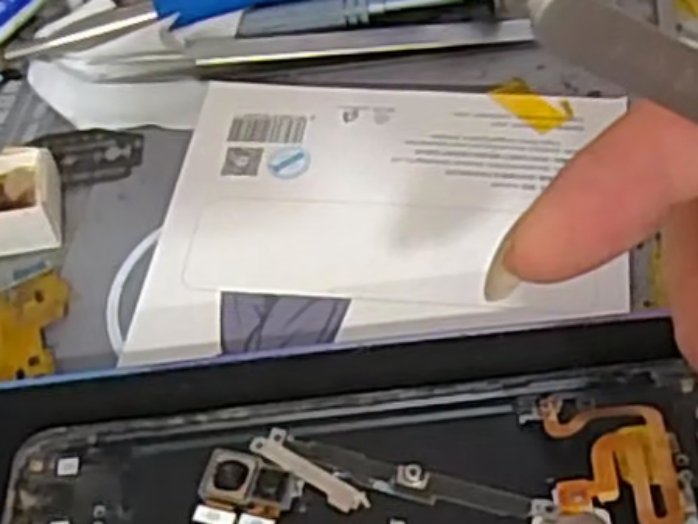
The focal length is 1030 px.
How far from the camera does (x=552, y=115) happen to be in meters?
0.280

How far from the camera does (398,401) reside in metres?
0.221

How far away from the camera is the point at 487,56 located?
302mm

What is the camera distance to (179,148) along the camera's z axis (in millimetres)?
295

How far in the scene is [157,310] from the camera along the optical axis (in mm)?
255

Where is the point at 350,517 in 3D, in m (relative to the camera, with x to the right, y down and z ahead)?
(0.000, 0.052, 0.209)

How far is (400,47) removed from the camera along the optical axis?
303mm

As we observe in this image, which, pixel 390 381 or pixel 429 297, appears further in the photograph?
pixel 429 297

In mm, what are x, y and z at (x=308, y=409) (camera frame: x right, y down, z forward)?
(-9, 32, 222)

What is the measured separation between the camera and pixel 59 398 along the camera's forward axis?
0.745ft

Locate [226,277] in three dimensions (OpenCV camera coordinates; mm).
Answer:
(-31, 4, 257)

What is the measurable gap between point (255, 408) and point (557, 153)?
0.357ft

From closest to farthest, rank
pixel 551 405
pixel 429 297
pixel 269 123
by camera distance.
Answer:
pixel 551 405, pixel 429 297, pixel 269 123

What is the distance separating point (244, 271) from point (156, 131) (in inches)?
2.55

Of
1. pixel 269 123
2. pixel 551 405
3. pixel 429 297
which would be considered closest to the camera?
pixel 551 405

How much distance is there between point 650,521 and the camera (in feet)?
0.622

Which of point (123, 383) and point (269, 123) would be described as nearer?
point (123, 383)

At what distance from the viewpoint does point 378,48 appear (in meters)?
0.302

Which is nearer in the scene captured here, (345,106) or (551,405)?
(551,405)

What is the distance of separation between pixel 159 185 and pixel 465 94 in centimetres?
8.9

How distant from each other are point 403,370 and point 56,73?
155 mm

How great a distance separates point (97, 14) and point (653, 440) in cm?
20.5
